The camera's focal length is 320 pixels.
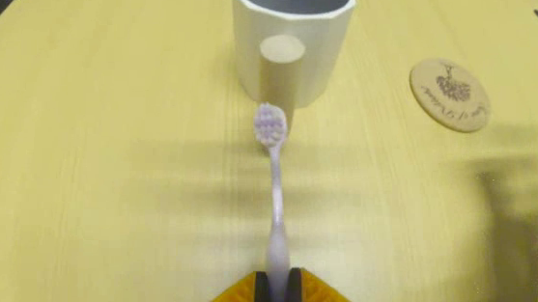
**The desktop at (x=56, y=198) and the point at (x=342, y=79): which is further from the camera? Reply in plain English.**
Checking the desktop at (x=56, y=198) against the point at (x=342, y=79), the farther from the camera turns out to be the point at (x=342, y=79).

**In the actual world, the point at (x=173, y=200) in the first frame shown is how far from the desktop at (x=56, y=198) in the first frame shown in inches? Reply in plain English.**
As the crow flies, the point at (x=173, y=200) in the first frame shown to the desktop at (x=56, y=198) in the first frame shown is 4.0 in.

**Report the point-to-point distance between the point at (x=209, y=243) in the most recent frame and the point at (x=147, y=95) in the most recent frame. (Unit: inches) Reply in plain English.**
The point at (x=147, y=95) in the most recent frame lies at a distance from the point at (x=209, y=243) in the most recent frame of about 5.9 in.

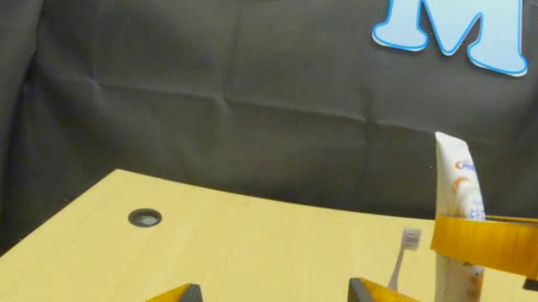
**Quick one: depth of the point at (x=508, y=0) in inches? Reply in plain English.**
Relative to the camera, the point at (x=508, y=0) sits at a depth of 20.4 in.

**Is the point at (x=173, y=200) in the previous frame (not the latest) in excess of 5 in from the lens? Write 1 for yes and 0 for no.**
1

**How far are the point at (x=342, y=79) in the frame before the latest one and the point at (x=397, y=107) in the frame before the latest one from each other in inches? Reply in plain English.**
The point at (x=397, y=107) in the frame before the latest one lies at a distance from the point at (x=342, y=79) in the frame before the latest one of about 2.2 in.

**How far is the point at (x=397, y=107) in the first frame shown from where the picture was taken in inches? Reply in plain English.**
The camera's distance to the point at (x=397, y=107) in the first frame shown comes out to 9.8 in.

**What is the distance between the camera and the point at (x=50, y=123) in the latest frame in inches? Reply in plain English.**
Measured from the camera, the point at (x=50, y=123) in the latest frame is 30.5 in away.

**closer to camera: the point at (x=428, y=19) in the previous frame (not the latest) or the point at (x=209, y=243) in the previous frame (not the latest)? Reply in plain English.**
The nearer to the camera, of the point at (x=428, y=19) in the previous frame (not the latest) and the point at (x=209, y=243) in the previous frame (not the latest), is the point at (x=209, y=243) in the previous frame (not the latest).

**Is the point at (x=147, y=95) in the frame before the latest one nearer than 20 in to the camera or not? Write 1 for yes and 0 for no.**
1

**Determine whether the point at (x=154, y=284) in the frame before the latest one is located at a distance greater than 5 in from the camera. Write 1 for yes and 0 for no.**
1

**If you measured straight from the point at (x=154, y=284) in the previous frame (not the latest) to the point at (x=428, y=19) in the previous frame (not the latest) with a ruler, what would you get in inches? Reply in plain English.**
distance from the point at (x=154, y=284) in the previous frame (not the latest) to the point at (x=428, y=19) in the previous frame (not the latest) is roughly 16.4 in

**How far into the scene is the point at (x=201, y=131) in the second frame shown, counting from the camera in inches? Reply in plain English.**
The camera depth at the point at (x=201, y=131) in the second frame shown is 28.5 in.

